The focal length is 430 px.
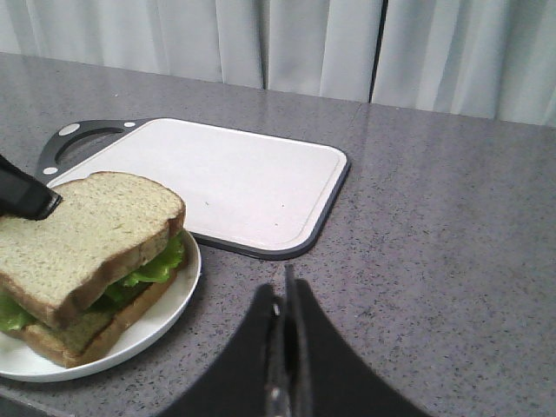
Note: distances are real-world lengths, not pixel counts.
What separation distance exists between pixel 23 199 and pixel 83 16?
66.4 centimetres

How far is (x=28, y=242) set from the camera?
300 millimetres

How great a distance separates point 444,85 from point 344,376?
27.99 inches

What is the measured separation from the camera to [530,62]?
2.117 feet

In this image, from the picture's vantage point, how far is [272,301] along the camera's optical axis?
0.100 metres

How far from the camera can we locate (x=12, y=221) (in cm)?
31.8

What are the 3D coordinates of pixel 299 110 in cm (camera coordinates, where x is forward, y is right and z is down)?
(70.8, 4.0, -14.5)

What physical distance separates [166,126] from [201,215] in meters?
0.238

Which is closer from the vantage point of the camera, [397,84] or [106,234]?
[106,234]

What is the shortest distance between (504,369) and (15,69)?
0.944m

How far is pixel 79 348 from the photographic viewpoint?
0.926 feet

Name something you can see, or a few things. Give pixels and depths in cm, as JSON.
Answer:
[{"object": "bread", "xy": [88, 235], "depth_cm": 30.7}, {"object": "lettuce", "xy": [157, 265], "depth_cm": 32.7}, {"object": "plate", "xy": [166, 317], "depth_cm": 32.5}]

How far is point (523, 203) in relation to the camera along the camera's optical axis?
48.1 centimetres

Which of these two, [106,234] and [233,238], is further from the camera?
[233,238]

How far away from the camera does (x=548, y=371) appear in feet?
0.980

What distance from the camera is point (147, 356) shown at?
0.992 feet

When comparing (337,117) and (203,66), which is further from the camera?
(203,66)

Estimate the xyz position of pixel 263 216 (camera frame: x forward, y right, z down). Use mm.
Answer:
(438, -12, 19)
